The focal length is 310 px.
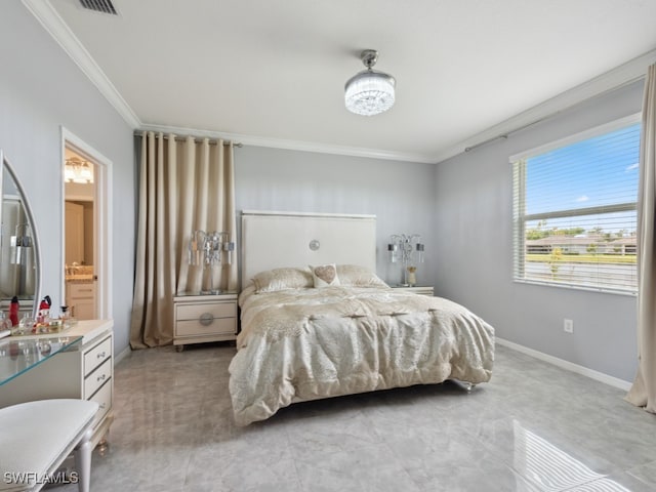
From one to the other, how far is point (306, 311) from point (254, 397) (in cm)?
66

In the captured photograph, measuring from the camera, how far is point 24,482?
0.96 m

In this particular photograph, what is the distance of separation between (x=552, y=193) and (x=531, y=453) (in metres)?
2.54

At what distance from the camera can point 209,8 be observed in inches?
74.9

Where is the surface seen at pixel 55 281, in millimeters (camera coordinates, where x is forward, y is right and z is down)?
(2016, -1770, 230)

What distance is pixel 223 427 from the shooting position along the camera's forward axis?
6.50ft

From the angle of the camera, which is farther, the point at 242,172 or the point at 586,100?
the point at 242,172

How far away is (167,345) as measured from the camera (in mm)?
3648

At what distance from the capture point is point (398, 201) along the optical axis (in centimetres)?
481

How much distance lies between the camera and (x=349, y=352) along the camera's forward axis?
2.20 metres

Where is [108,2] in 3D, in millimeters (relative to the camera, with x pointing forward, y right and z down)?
(1821, -1292, -1430)

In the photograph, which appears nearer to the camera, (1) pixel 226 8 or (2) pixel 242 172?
(1) pixel 226 8

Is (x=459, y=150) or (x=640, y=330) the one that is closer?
(x=640, y=330)

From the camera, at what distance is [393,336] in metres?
2.31

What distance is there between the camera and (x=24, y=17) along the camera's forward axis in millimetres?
1741

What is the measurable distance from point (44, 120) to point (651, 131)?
4120mm

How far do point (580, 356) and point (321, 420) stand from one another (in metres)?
2.52

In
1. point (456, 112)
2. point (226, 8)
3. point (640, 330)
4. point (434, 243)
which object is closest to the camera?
point (226, 8)

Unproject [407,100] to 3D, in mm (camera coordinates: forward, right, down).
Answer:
(3070, 787, -1437)

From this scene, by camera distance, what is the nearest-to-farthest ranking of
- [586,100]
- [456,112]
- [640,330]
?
1. [640,330]
2. [586,100]
3. [456,112]

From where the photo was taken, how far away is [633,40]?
2154mm

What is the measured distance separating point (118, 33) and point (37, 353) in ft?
6.79

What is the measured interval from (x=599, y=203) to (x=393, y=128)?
219cm
